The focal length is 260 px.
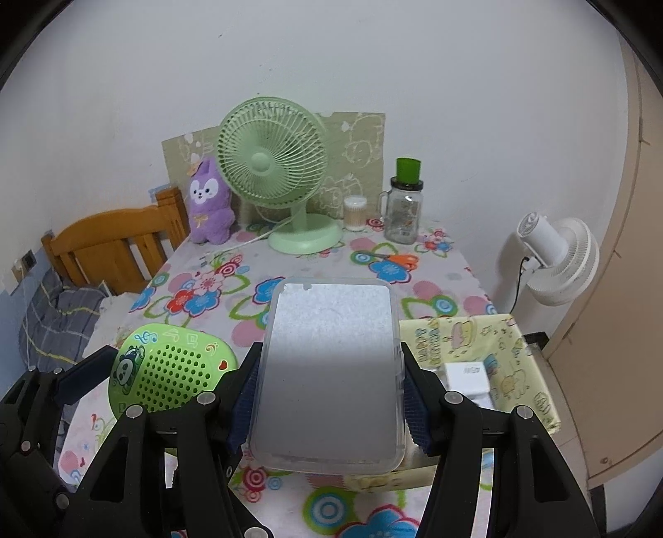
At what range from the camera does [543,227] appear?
48.6 centimetres

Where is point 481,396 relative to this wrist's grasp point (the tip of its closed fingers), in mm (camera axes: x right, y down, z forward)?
(182, 101, 119)

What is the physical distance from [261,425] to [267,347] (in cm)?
3.2

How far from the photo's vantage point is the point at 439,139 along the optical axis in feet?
1.735

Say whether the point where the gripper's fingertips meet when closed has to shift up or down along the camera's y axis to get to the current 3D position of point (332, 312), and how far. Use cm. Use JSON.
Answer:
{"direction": "up", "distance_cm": 2.4}

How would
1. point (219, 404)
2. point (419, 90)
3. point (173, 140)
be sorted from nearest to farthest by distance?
point (219, 404) < point (419, 90) < point (173, 140)

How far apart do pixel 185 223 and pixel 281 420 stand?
73.3 centimetres

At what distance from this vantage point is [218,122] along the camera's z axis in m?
0.501

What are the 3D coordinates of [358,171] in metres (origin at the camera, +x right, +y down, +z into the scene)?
(0.071, -0.281, 0.597)

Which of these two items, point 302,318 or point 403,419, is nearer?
point 403,419

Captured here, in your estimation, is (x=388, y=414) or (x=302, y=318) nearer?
(x=388, y=414)

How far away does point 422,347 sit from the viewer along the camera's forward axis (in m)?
0.261

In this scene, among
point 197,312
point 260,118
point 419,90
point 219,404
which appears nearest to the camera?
point 219,404

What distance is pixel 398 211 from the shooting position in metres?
0.512

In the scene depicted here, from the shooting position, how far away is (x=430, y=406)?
7.0cm

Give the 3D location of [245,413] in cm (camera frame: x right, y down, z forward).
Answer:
(-3.0, 4.6, 7.8)

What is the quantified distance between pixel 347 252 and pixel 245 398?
47.0 cm

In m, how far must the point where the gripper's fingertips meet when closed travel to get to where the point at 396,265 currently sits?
0.393

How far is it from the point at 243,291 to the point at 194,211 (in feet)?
0.917

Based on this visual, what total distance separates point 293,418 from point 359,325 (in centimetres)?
4.5

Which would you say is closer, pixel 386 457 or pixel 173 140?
pixel 386 457

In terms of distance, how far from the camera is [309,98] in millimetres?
479

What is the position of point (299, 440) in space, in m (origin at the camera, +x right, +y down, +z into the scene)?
(-0.011, 0.055, 0.077)

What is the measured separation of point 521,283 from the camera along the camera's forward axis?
0.613 m

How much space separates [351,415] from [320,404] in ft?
0.039

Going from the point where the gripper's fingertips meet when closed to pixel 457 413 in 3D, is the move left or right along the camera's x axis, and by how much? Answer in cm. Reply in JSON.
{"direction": "right", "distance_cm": 3.8}

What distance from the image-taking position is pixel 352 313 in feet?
0.347
